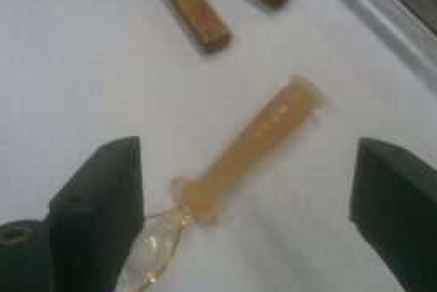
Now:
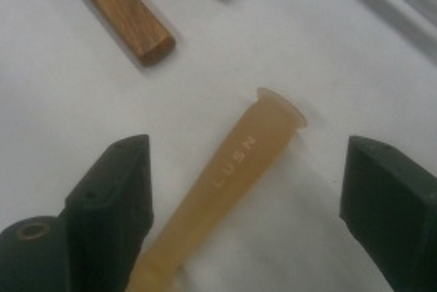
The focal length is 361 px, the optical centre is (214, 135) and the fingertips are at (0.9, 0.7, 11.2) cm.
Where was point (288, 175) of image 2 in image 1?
[304, 142]
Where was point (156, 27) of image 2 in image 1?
[219, 25]
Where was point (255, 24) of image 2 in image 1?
[290, 33]
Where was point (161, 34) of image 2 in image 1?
[222, 31]
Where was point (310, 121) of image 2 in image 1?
[325, 104]
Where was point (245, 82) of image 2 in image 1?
[279, 73]
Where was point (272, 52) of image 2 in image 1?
[301, 54]
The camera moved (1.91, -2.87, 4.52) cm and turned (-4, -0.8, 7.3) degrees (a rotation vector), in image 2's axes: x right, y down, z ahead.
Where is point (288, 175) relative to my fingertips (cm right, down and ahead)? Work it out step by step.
Match in image 1: (304, 142)
Lens distortion: small
With the camera's turn undone = (304, 142) rotated by (4, 0.8, -7.3) degrees = (308, 105)
Parallax in y = 105 - 175 = -70 px
Pixels from centre = 105 - 135 = -30 px
Depth = (focal length × move down - pixels from centre × move ahead) / parallax = (361 × (-2.87) - (-30) × 4.52) / (-70) = (-1036.07 - (-135.6)) / (-70) = -900.47 / (-70) = 12.9 cm
Right of the camera = (x - centre x) × depth / focal length = (288 - 214) × 12.9 / 361 = 2.6 cm
Down from the camera = (y - centre y) × depth / focal length = (175 - 135) × 12.9 / 361 = 1.4 cm
From the fingertips = (right, down, depth) - fingertips = (2.6, 1.4, 12.9) - (0.9, 0.7, 11.2) = (1.7, 0.7, 1.7) cm
Between the fingers? maybe
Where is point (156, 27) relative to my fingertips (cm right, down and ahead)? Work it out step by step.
Match in image 1: (219, 25)
Lens distortion: small
With the camera's turn undone = (219, 25) rotated by (4, 0.8, -7.3) degrees = (208, -3)
Parallax in x = 208 - 156 = 52 px
Pixels from centre = 208 - 214 = -6 px
Depth = (focal length × move right - pixels from centre × move ahead) / parallax = (361 × 1.91 - (-6) × 4.52) / 52 = (689.51 - (-27.12)) / 52 = 716.63 / 52 = 13.8 cm
Right of the camera = (x - centre x) × depth / focal length = (156 - 214) × 13.8 / 361 = -2.2 cm
Down from the camera = (y - centre y) × depth / focal length = (27 - 135) × 13.8 / 361 = -4.1 cm
From the fingertips = (right, down, depth) - fingertips = (-2.2, -4.1, 13.8) - (0.9, 0.7, 11.2) = (-3.1, -4.8, 2.6) cm
Between the fingers? no
